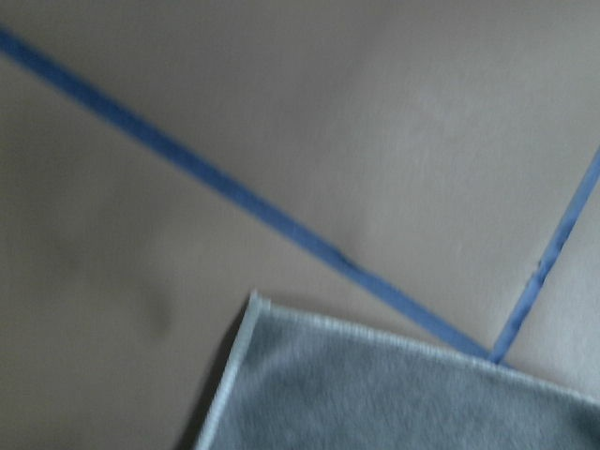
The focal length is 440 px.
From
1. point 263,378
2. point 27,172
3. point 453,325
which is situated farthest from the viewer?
point 453,325

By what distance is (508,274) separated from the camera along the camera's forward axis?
9.75 inches

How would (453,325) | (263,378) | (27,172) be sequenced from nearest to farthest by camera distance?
(27,172)
(263,378)
(453,325)

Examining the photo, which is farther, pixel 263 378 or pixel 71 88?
pixel 263 378

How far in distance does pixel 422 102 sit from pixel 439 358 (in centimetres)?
13.8

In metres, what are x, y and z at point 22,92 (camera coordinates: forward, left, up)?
(0.183, 0.117, 0.057)

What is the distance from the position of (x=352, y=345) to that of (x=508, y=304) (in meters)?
0.097

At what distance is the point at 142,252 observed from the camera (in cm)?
19.7

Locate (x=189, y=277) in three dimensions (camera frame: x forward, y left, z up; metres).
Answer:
(0.202, 0.051, -0.023)

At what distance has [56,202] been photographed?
187 mm

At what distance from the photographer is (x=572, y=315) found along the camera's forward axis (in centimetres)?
26.0

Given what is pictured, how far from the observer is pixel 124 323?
195 mm

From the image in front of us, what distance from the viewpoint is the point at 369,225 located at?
0.738 feet

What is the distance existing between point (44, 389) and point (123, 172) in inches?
3.91

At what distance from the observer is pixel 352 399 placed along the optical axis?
0.220m

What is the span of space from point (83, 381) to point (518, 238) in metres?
0.236

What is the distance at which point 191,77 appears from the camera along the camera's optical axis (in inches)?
7.90

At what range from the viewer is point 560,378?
258 millimetres

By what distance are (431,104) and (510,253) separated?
9.6 centimetres

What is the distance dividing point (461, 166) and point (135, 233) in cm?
17.2

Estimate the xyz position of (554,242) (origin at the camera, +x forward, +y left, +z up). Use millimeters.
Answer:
(256, -150, -9)

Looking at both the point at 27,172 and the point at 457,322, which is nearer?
the point at 27,172

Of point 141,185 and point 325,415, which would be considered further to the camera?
point 325,415
